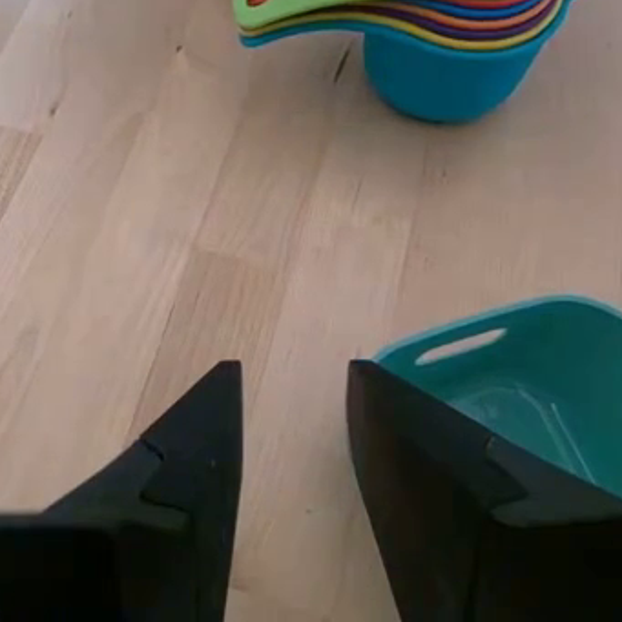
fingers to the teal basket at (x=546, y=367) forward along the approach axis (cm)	10
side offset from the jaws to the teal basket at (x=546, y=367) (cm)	right 10
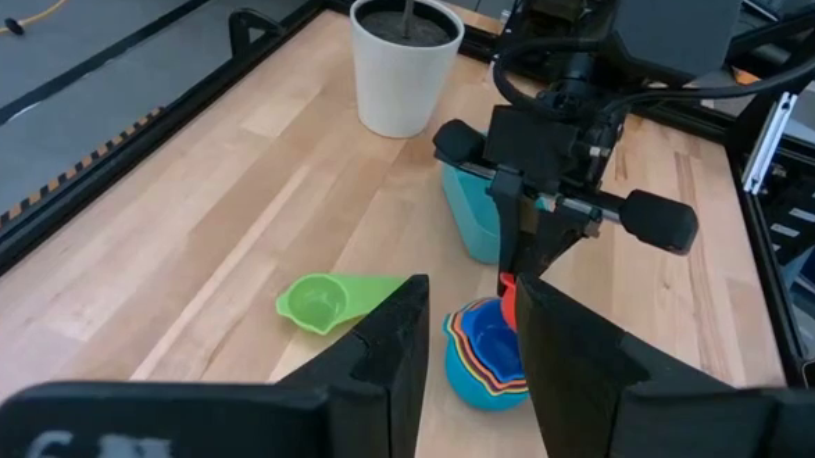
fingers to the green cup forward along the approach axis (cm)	26
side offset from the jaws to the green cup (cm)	left 11
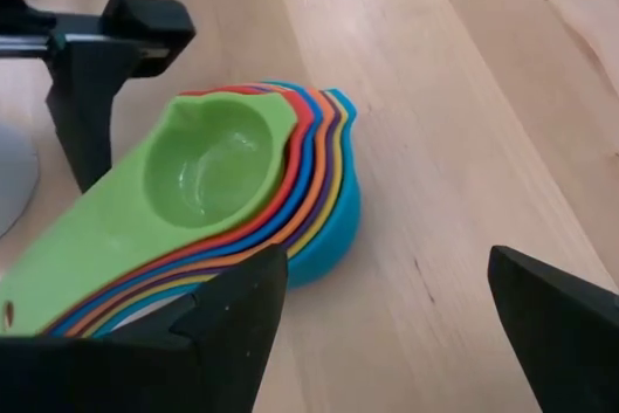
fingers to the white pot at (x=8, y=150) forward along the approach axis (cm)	12
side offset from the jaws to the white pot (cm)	left 22
